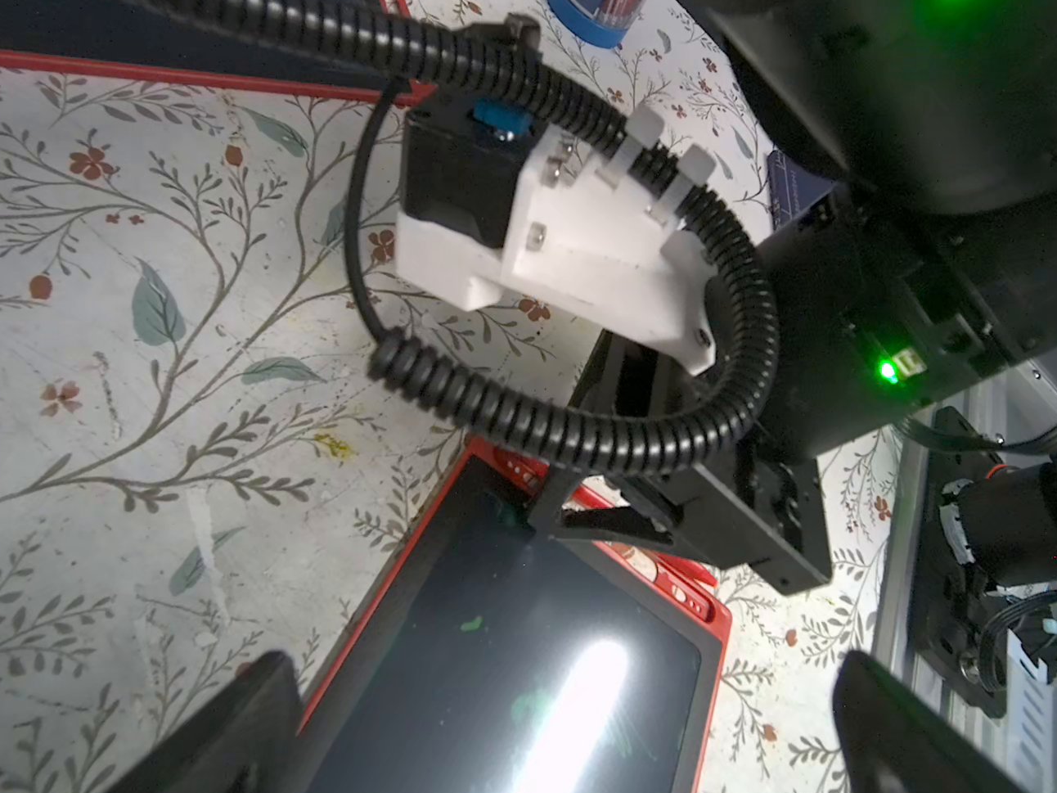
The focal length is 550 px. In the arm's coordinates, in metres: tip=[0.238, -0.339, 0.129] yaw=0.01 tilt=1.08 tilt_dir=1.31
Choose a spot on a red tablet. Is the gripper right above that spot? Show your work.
Red tablet: pixel (506, 726)
Going straight down, the gripper lands at: (408, 698)
Error right in the image ≈ 0.035 m
Error up in the image ≈ -0.006 m
Image right, in the arm's axes = (cos(yaw), sin(yaw)) = (cos(0.01), sin(0.01)) = (1.000, 0.010)
Image up, in the arm's axes = (-sin(yaw), cos(yaw)) = (-0.010, 1.000)
Move = error right × image right + error up × image up = 0.035 × (1.000, 0.010) + (-0.006) × (-0.010, 1.000) = (0.035, -0.006) m
Goal = tip + move = (0.238, -0.339) + (0.035, -0.006) = (0.273, -0.345) m
Length of the move = √(0.035² + (-0.006)²) = 0.036 m
Lined up (within 0.02 m)? 0.036 ≥ 0.02, so no
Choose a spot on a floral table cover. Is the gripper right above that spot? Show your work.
Floral table cover: pixel (107, 480)
Going straight down, the gripper lands at: (408, 698)
Error right in the image ≈ -0.099 m
Error up in the image ≈ 0.053 m
Image right, in the arm's axes = (cos(yaw), sin(yaw)) = (cos(0.01), sin(0.01)) = (1.000, 0.010)
Image up, in the arm's axes = (-sin(yaw), cos(yaw)) = (-0.010, 1.000)
Move = error right × image right + error up × image up = -0.099 × (1.000, 0.010) + 0.053 × (-0.010, 1.000) = (-0.100, 0.052) m
Goal = tip + move = (0.238, -0.339) + (-0.100, 0.052) = (0.138, -0.287) m
Length of the move = √((-0.100)² + 0.052²) = 0.113 m
Lined up (within 0.02 m)? 0.113 ≥ 0.02, so no
